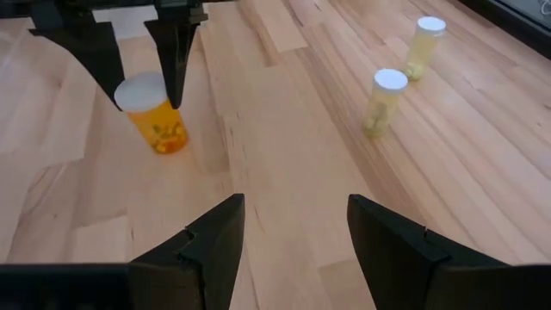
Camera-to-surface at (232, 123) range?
11.4 inches.
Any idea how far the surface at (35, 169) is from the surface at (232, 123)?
7.7 inches.
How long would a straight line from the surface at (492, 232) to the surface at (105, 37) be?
13.4 inches.
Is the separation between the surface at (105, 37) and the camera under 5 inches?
No.
